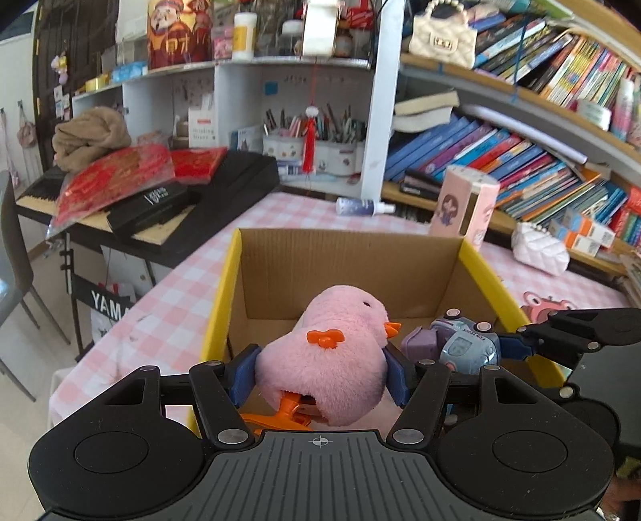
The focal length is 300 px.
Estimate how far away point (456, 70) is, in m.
0.408
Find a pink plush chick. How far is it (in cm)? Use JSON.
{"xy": [333, 353], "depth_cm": 11.4}
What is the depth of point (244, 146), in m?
0.752
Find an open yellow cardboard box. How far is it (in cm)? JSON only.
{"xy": [224, 305], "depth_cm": 20.0}
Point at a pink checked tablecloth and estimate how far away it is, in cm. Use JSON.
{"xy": [172, 297], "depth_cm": 35.2}
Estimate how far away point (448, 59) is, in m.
0.394
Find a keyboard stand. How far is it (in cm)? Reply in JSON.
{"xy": [100, 300], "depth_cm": 85.9}
